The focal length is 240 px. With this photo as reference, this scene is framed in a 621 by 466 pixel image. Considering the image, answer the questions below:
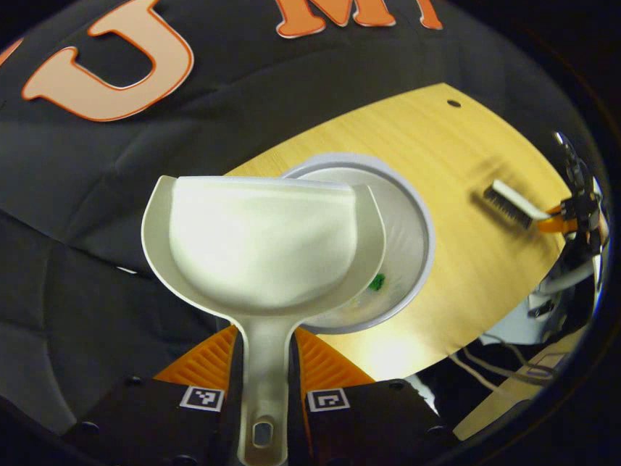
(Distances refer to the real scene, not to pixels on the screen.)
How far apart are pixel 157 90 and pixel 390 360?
58.2 centimetres

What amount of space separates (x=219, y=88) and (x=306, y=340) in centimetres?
37.8

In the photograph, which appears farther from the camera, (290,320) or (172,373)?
(290,320)

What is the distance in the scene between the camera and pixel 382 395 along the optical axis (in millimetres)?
63

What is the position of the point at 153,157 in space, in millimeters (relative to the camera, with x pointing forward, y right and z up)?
(310, -259, 152)

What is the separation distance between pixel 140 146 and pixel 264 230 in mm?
305

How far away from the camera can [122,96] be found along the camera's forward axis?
18.9 centimetres

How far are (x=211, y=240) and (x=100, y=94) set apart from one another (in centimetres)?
31.3

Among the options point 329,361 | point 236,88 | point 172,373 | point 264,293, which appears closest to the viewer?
point 172,373

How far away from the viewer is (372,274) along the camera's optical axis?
0.14m

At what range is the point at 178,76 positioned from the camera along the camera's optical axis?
8.18 inches

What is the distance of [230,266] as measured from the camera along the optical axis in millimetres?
151

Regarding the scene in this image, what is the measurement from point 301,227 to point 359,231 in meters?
0.04

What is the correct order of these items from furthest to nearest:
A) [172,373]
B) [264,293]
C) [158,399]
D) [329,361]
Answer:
[264,293] → [329,361] → [172,373] → [158,399]

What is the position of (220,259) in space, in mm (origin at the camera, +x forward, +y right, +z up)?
(151, -62, -21)

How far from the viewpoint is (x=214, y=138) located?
358 millimetres

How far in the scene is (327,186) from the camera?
0.18 m

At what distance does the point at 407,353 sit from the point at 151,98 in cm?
58.8

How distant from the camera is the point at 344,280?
0.16 meters

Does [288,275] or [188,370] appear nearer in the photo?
[188,370]

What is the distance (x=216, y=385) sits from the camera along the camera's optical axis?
0.07m

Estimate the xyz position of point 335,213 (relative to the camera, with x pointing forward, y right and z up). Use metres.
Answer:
(0.179, 0.020, 0.017)

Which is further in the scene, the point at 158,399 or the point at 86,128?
the point at 86,128
